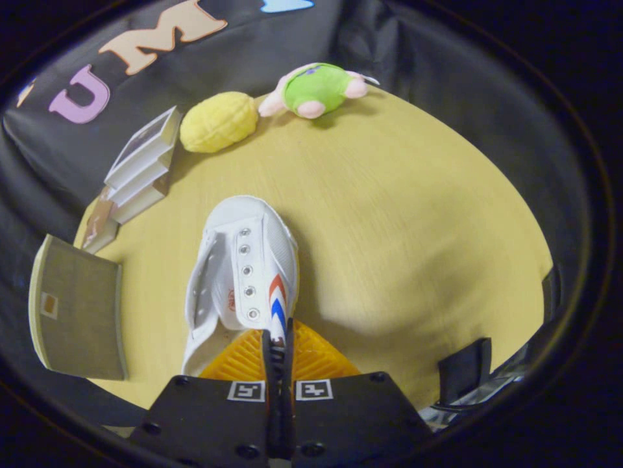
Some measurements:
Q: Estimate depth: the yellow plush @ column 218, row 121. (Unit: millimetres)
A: 306 mm
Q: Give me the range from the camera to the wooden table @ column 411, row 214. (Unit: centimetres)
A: 22.3 cm
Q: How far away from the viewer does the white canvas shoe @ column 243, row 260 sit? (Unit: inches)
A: 5.9 in
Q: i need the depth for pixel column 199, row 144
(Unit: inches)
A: 12.9 in
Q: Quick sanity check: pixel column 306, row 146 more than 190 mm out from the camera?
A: yes
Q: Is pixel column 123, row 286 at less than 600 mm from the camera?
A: yes
